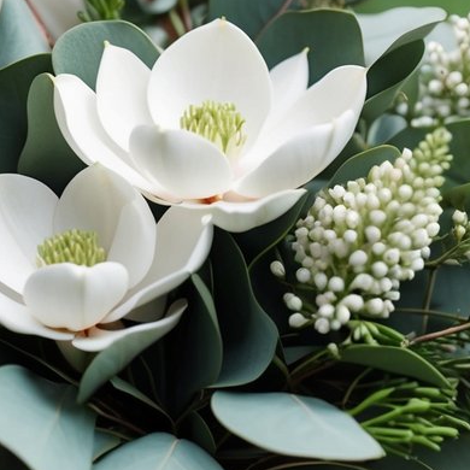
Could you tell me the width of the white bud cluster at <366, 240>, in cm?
roughly 4.2 centimetres
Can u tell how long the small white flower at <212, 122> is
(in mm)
roughly 101 millimetres
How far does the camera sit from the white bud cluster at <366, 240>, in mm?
roughly 694 millimetres
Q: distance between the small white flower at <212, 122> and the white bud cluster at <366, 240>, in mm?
roughly 66 millimetres
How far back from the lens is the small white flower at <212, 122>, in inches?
roughly 27.9 inches
